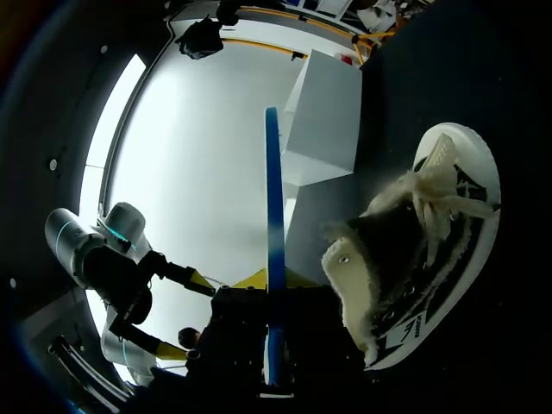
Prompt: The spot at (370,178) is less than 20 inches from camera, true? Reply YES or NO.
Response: YES

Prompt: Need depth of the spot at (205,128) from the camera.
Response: Approximately 1460 millimetres.

